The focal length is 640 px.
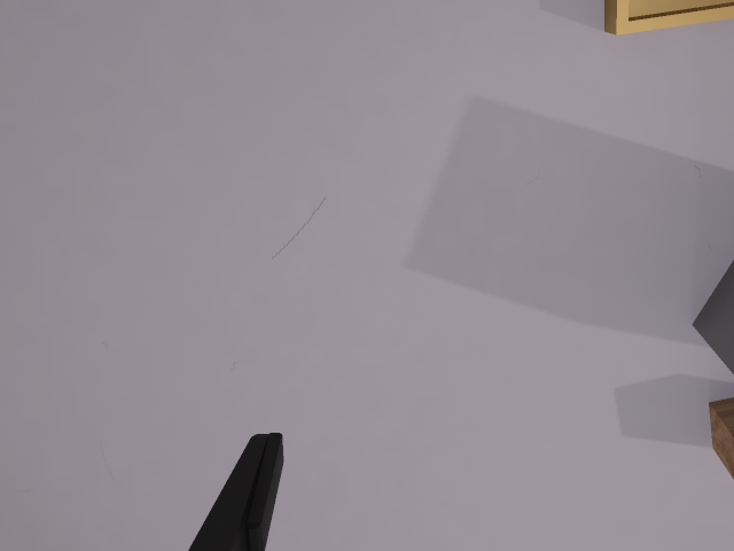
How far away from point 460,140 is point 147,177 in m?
0.111

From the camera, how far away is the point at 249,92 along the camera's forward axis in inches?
8.34

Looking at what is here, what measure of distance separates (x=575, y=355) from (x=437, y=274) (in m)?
0.066

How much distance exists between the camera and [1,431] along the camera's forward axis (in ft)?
0.916

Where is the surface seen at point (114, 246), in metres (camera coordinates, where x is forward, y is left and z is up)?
(0.238, 0.094, 0.011)

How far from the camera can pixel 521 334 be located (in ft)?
0.813

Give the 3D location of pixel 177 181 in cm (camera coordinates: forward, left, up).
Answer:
(22.6, 6.7, 3.3)

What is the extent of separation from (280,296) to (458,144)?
0.088 m

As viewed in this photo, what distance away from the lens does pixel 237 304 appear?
247mm

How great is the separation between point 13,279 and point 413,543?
208 mm

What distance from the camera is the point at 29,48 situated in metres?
0.209

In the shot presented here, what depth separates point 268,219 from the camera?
231 millimetres

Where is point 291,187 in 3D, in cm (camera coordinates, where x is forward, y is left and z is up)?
(22.6, 2.7, 3.1)

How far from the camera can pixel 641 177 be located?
0.219 meters

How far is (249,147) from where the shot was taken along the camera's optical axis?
0.220 m

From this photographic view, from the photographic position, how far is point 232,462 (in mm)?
282
